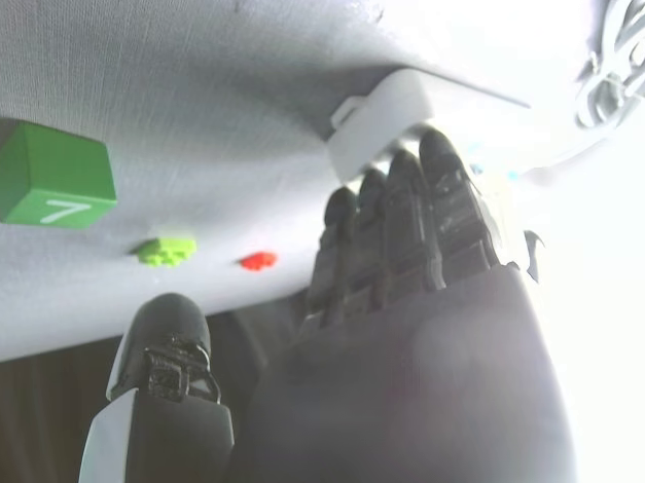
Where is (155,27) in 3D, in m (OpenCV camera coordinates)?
(-0.055, -0.071, 0.113)

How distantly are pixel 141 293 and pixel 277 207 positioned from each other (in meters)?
0.23

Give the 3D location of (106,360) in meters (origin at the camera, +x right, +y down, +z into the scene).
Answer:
(-0.415, 0.229, 0.653)

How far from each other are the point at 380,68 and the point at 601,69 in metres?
0.16

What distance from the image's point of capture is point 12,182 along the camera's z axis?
129 millimetres

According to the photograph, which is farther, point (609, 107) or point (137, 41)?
point (609, 107)

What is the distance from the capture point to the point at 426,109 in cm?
16.0

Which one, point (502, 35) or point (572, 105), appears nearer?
point (502, 35)

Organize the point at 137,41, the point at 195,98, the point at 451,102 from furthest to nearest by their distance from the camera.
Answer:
the point at 451,102 > the point at 195,98 > the point at 137,41

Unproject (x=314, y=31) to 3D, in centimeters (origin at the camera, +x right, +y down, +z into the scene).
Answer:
(-0.3, -8.3, 13.4)

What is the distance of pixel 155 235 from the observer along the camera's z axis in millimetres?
268

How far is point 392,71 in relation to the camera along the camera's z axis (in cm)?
17.1

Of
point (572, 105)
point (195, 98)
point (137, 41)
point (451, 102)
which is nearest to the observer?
point (137, 41)

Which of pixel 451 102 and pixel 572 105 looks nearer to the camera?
pixel 451 102

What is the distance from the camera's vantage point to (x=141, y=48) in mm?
119

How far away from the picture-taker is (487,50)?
177 millimetres

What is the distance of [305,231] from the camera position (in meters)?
0.39

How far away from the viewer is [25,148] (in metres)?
0.13

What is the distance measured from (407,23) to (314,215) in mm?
219

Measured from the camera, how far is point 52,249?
9.20 inches

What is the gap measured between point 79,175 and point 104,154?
0.056ft

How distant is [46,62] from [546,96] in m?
0.30

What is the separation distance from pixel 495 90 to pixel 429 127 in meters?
0.10
